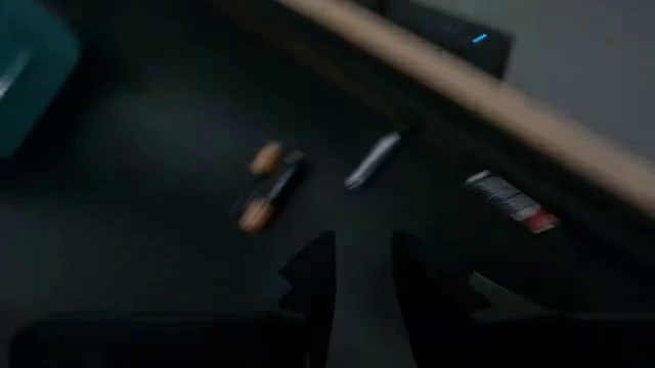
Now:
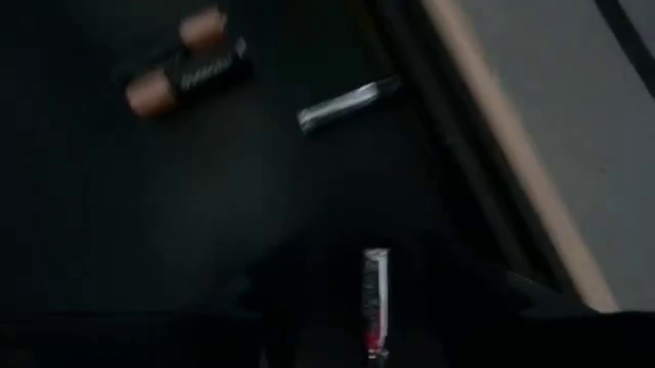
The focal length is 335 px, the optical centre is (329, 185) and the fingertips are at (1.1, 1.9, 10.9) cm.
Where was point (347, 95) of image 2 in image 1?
[373, 150]
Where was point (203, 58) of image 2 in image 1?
[276, 175]
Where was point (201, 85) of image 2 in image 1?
[282, 190]
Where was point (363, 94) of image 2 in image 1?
[384, 143]
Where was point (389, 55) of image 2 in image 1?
[390, 108]
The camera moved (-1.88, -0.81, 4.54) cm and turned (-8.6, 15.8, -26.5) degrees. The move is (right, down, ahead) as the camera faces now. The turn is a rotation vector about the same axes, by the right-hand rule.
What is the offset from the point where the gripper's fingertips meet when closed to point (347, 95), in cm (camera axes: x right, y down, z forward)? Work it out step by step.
Match in image 1: (373, 150)
Lens distortion: small
Corrected for the turn = (373, 150) rotated by (8.6, -15.8, 26.5) degrees = (306, 102)
Parallax in x = 306 - 347 = -41 px
Pixels from centre = 306 - 329 = -23 px
Depth = (focal length × move right - pixels from centre × move ahead) / parallax = (335 × (-1.88) - (-23) × 4.54) / (-41) = (-629.8 - (-104.42)) / (-41) = -525.38 / (-41) = 12.8 cm
Right of the camera = (x - centre x) × depth / focal length = (347 - 329) × 12.8 / 335 = 0.7 cm
Down from the camera = (y - centre y) × depth / focal length = (95 - 185) × 12.8 / 335 = -3.4 cm
From the fingertips = (right, down, depth) - fingertips = (0.7, -3.4, 12.8) - (1.1, 1.9, 10.9) = (-0.4, -5.3, 1.9) cm
Would closing now pinch that exact spot? no
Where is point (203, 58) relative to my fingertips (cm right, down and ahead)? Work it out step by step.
Match in image 1: (276, 175)
Lens distortion: small, but the shift is too small to rely on once the turn is undone
Estimated depth ≈ 13.4 cm
Right of the camera = (x - centre x) × depth / focal length = (203 - 329) × 13.4 / 335 = -5.0 cm
Down from the camera = (y - centre y) × depth / focal length = (58 - 185) × 13.4 / 335 = -5.1 cm
From the fingertips = (right, down, depth) - fingertips = (-5.0, -5.1, 13.4) - (1.1, 1.9, 10.9) = (-6.1, -7.0, 2.5) cm
Would closing now pinch that exact spot? no
